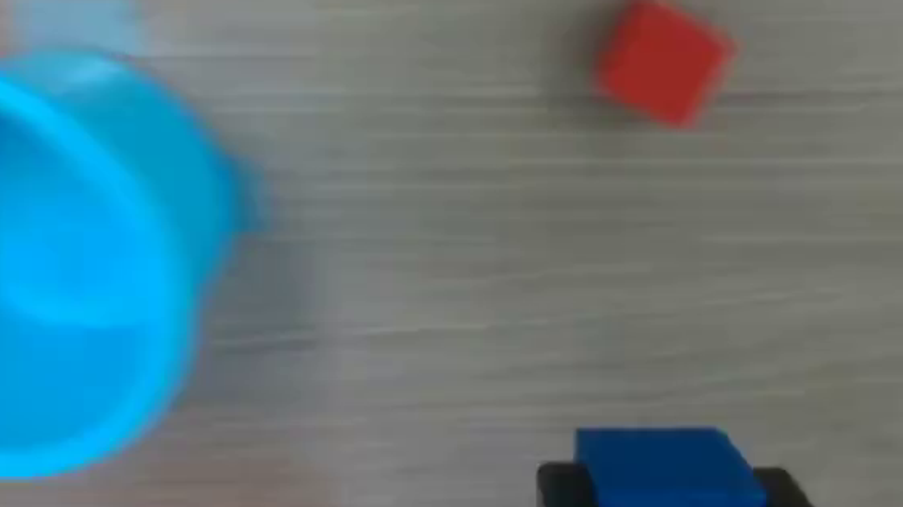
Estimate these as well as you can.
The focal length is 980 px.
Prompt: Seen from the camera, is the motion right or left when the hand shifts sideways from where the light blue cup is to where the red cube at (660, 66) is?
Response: right

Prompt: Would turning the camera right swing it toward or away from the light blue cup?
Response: away from

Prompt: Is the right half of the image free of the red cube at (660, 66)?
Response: no

